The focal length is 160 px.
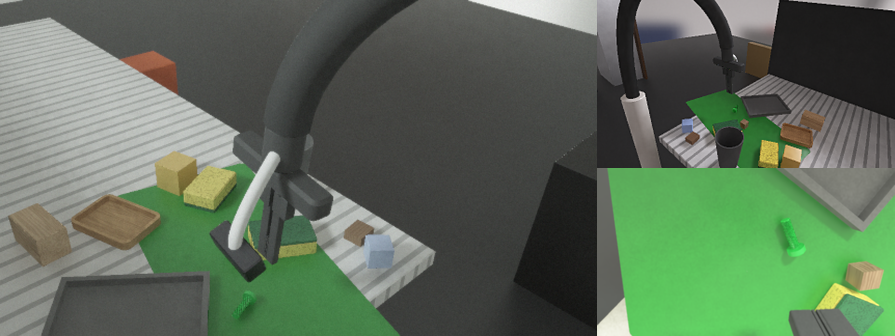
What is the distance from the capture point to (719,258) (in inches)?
6.92

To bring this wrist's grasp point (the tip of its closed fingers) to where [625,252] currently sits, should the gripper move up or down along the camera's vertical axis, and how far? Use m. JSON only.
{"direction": "up", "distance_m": 0.038}

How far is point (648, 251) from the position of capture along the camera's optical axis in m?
0.164

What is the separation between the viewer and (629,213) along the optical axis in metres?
0.149

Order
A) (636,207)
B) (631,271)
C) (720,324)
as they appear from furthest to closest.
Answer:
(720,324), (631,271), (636,207)

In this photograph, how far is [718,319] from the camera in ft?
0.676

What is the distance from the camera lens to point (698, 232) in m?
0.163

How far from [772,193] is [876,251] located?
15.2cm

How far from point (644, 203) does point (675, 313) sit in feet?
0.429

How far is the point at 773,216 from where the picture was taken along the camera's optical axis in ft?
0.543

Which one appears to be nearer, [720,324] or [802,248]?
[802,248]

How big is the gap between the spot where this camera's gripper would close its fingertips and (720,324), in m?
0.147

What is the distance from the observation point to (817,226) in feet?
0.574

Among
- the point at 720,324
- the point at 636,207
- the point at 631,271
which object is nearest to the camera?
the point at 636,207

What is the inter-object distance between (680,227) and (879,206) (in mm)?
203

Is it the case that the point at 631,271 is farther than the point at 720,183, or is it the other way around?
the point at 631,271

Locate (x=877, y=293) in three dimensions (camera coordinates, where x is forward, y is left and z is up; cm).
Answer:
(22.1, -18.4, -5.8)

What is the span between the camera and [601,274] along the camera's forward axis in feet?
3.574

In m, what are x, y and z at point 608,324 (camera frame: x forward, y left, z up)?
(0.361, 0.317, -0.166)

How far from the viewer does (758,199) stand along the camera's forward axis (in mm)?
158

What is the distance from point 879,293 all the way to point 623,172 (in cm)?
33.1

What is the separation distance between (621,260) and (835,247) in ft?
0.782

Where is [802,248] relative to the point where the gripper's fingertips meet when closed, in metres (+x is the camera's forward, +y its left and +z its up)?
(0.066, -0.017, 0.042)

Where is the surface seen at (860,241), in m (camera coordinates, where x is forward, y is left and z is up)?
(0.188, -0.137, 0.012)

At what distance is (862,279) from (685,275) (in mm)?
200
